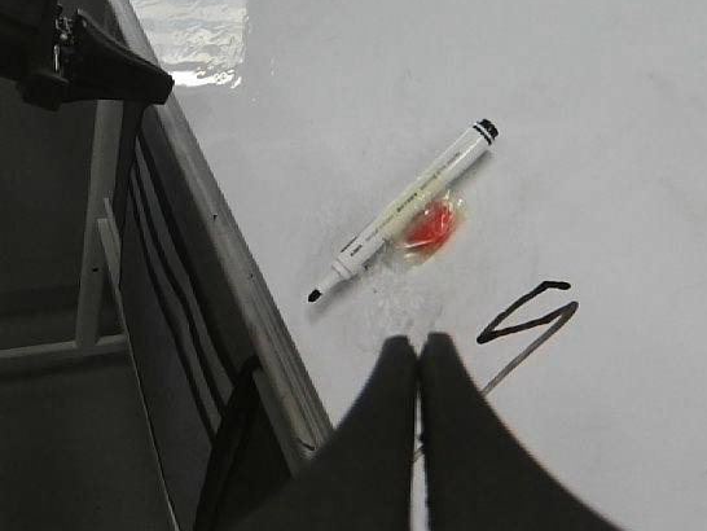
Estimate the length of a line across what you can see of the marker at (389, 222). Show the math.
Physical size ≈ 14.2 cm
Edge pixels: (310, 300), (492, 123)
Size in pixels = √((492 - 310)² + (300 - 123)²) = 254 px
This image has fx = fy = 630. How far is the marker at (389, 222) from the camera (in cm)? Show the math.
Depth = focal length × physical size / size in pixels = 630 × 14.2 / 254 = 35.2 cm
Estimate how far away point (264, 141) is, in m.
0.45
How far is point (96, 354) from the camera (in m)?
1.28
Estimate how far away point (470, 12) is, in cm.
43.3
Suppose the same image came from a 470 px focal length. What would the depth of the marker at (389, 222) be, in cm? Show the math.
Depth = focal length × physical size / size in pixels = 470 × 14.2 / 254 = 26.3 cm
